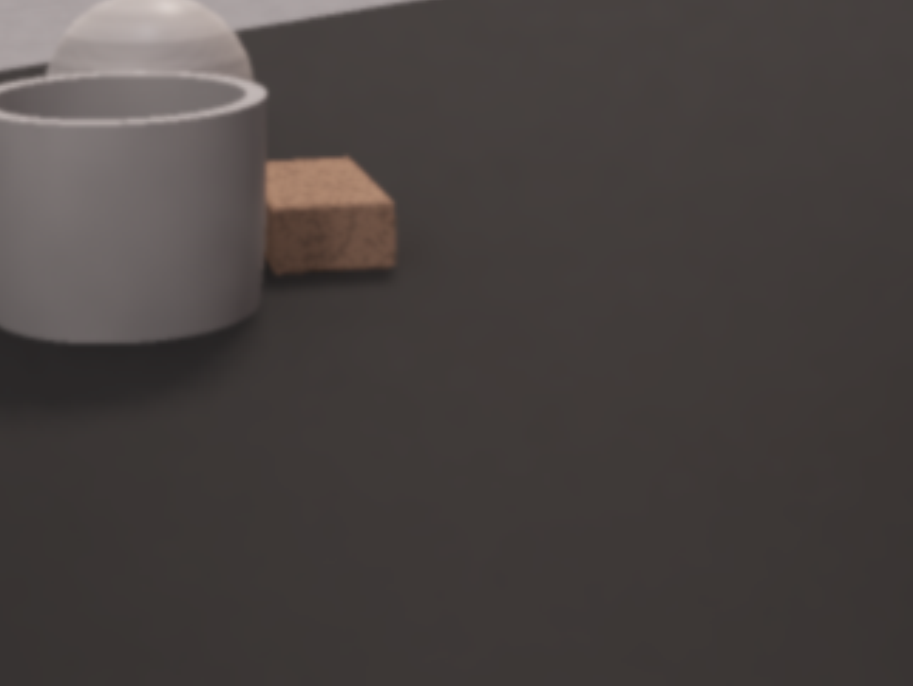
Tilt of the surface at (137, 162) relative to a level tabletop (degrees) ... 89
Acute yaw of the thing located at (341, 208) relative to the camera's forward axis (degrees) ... 14
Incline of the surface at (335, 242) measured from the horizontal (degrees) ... 90
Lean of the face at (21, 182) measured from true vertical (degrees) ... 1
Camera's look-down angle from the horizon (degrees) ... 17
